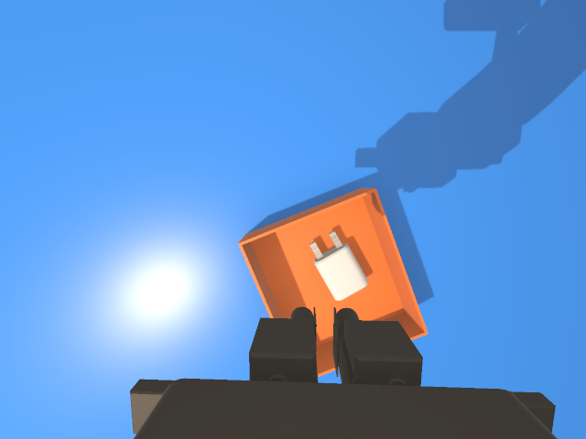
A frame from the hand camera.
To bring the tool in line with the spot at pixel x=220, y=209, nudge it left.
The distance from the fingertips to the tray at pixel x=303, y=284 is 6.5 inches.
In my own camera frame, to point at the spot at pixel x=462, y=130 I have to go up.
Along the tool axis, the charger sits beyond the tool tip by 5.6 inches.
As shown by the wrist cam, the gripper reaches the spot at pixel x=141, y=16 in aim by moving up.
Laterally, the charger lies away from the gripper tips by 1.0 inches right.
